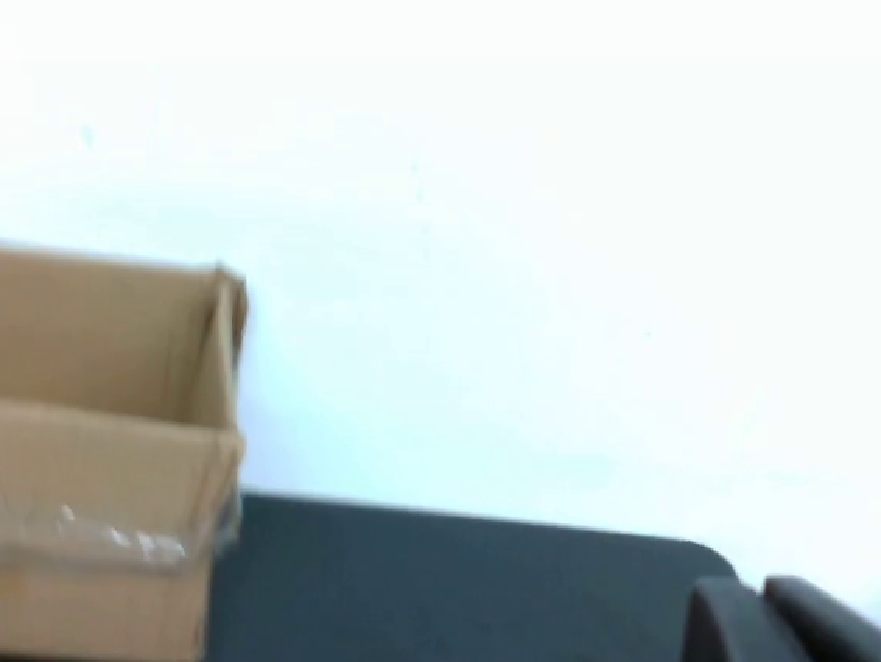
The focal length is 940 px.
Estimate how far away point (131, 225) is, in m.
0.617
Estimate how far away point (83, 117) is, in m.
0.579
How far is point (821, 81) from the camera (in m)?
0.603
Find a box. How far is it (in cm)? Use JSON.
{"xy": [66, 444], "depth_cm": 44.5}
